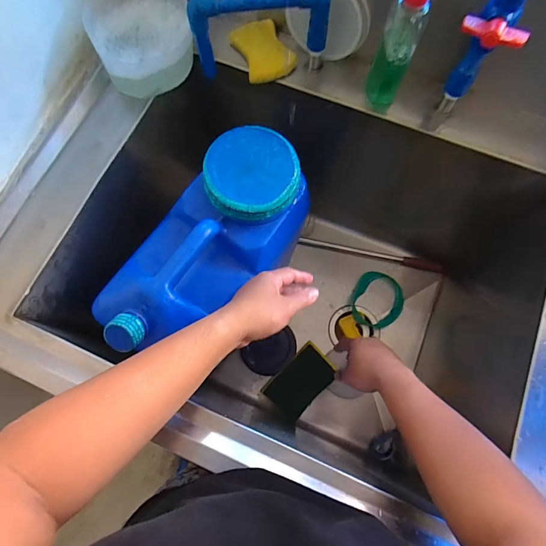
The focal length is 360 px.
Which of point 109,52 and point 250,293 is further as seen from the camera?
point 109,52

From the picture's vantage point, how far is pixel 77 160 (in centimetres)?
50.3

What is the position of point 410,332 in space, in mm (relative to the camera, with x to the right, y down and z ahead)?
(310, 134, 814)

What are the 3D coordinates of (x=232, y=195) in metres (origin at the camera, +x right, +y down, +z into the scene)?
(-0.050, -0.096, 0.446)

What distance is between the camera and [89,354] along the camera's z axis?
431 millimetres

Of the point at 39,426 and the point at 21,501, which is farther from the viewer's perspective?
the point at 39,426

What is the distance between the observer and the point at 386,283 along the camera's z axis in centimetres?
84.5

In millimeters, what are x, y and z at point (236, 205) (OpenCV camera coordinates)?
(-45, -81, 437)

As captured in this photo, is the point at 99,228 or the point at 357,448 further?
the point at 357,448

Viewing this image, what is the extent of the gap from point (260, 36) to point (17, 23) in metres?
0.309

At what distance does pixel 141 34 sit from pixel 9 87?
188 millimetres

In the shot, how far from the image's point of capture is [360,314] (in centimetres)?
80.7

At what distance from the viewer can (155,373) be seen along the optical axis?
312 millimetres

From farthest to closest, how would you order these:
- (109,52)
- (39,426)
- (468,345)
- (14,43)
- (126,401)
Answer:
1. (468,345)
2. (109,52)
3. (14,43)
4. (126,401)
5. (39,426)

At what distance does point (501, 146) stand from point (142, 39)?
1.786ft

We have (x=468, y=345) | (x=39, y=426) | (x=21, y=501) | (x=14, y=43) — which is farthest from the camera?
(x=468, y=345)

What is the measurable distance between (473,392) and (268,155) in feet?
1.940

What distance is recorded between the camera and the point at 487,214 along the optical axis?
0.793 m

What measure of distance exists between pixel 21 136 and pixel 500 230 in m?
0.869

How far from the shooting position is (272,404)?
0.763 m

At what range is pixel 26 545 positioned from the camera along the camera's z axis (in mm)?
212

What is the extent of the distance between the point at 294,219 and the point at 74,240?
12.04 inches

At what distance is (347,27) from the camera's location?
486 millimetres
